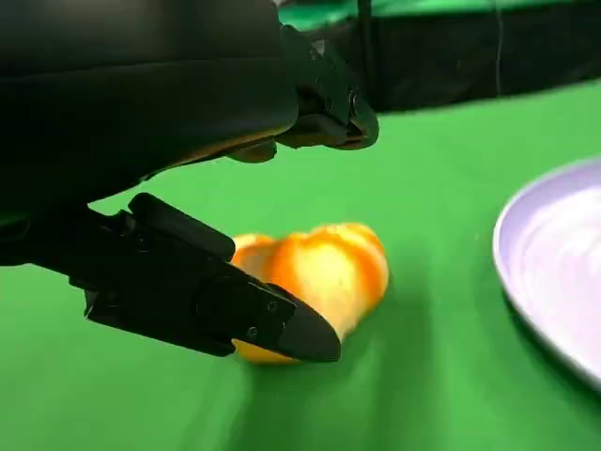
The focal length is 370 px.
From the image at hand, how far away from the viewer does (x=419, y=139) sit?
0.405 metres

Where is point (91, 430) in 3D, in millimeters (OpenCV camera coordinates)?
(-105, 101, 180)

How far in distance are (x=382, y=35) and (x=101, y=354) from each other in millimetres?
676

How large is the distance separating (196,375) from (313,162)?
0.910ft

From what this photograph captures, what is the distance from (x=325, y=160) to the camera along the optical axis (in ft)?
1.362

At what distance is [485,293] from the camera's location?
200mm

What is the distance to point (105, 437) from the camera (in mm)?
175

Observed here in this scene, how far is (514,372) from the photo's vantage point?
0.159m

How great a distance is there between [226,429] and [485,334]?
130 mm

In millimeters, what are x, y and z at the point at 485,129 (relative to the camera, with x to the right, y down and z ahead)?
(190, -104, 390)

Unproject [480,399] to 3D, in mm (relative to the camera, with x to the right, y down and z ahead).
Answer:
(73, 72, 153)

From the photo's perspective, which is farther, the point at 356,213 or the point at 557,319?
the point at 356,213

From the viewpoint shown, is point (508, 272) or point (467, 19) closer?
point (508, 272)

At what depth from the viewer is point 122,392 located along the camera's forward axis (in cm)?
19.6

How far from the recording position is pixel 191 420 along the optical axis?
0.568 ft

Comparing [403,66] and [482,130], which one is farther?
[403,66]

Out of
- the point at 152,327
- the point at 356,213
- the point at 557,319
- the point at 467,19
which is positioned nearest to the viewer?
the point at 152,327

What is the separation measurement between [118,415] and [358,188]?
247 mm

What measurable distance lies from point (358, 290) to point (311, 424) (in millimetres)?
64

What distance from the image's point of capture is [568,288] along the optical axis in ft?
0.605

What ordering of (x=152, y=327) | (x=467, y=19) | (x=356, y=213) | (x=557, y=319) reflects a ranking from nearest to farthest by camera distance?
1. (x=152, y=327)
2. (x=557, y=319)
3. (x=356, y=213)
4. (x=467, y=19)

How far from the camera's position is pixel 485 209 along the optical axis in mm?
266

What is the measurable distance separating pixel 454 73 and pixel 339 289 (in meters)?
0.658
